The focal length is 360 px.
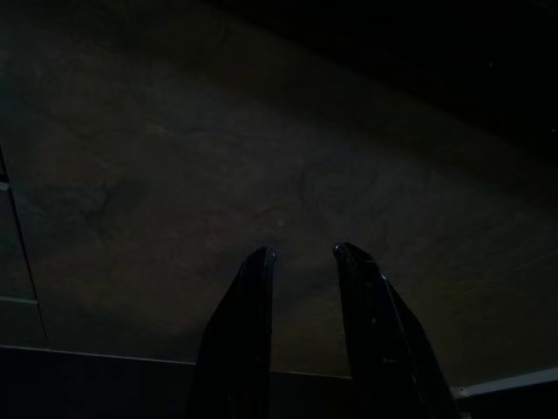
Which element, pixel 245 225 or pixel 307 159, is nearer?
pixel 307 159

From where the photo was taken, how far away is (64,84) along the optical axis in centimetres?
20.5

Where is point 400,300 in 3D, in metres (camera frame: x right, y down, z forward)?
(0.027, 0.023, 0.082)

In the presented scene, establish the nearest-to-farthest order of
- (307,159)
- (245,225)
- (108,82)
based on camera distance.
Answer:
(108,82) → (307,159) → (245,225)

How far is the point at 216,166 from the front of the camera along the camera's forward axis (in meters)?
0.260

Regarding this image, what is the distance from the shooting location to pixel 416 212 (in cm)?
31.0

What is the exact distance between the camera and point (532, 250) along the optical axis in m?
0.370

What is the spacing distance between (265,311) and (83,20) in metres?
0.185

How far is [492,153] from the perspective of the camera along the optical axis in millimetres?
256

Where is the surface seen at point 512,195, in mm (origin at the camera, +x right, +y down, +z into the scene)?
(193, -7, 297)

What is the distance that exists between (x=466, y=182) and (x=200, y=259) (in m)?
0.255

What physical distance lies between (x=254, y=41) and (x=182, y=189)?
0.135 metres

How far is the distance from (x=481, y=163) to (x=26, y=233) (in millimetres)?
396

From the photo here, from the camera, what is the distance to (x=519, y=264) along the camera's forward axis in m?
0.392

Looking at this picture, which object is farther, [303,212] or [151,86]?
[303,212]

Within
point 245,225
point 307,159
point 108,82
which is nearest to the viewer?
point 108,82

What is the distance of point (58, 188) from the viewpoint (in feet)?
0.892

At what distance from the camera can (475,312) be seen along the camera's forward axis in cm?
49.6

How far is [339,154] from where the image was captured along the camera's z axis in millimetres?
252

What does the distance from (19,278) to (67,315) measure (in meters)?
0.110

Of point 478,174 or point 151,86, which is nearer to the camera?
point 151,86

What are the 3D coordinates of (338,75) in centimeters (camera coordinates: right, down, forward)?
(3.0, -7.5, 20.4)

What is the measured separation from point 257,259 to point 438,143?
0.200 metres
